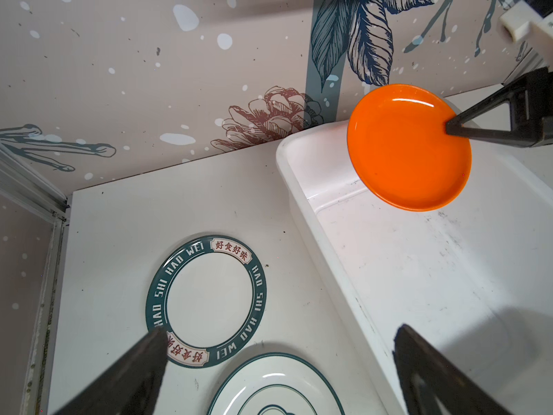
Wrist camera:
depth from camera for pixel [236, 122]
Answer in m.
0.492 meters
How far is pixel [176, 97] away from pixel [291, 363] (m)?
0.441 meters
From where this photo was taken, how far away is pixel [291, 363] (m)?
0.323 meters
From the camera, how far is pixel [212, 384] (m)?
0.326 meters
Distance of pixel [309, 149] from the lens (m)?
0.366 meters
